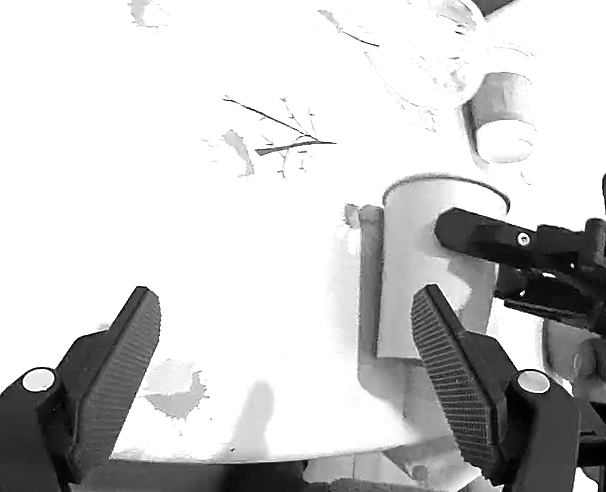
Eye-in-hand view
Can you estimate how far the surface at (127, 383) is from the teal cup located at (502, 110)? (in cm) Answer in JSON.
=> {"estimate_cm": 35.4}
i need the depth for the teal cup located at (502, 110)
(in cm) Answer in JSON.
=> {"estimate_cm": 33.8}
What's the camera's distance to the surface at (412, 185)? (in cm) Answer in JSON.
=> {"estimate_cm": 20.6}
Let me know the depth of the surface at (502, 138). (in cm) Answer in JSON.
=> {"estimate_cm": 33.9}
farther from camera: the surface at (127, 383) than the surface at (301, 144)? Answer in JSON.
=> {"estimate": false}
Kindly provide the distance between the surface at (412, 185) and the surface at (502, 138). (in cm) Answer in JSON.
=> {"estimate_cm": 18.6}
